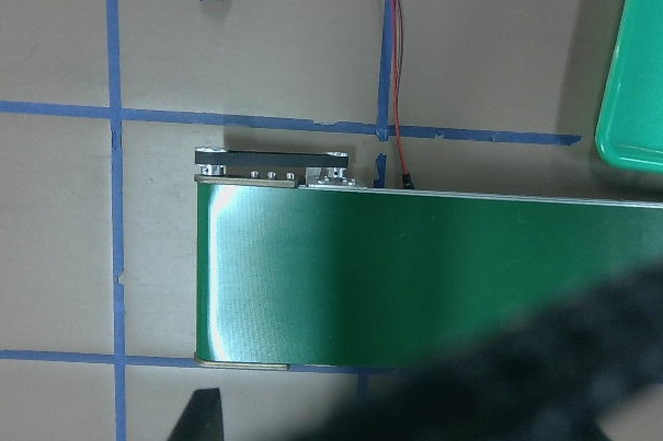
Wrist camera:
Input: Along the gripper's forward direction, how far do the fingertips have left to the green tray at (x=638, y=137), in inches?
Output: 12.7 in.
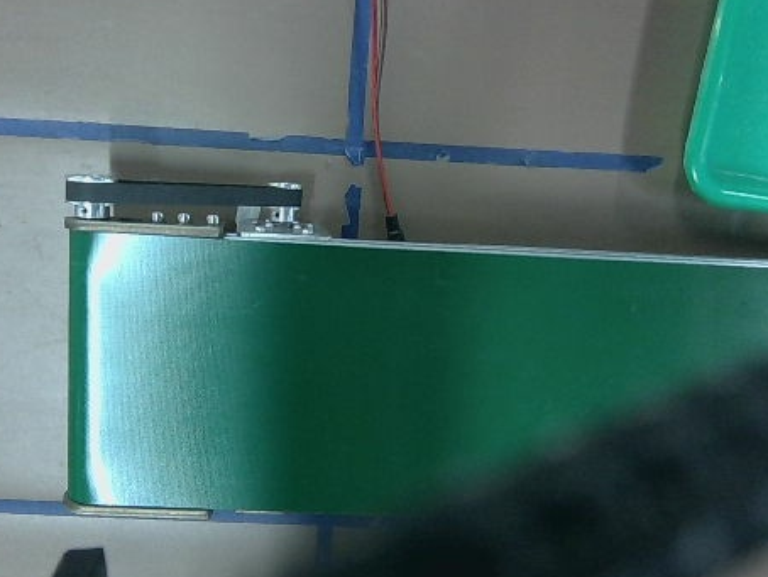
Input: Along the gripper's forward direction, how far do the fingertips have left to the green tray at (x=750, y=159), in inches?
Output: 12.7 in.
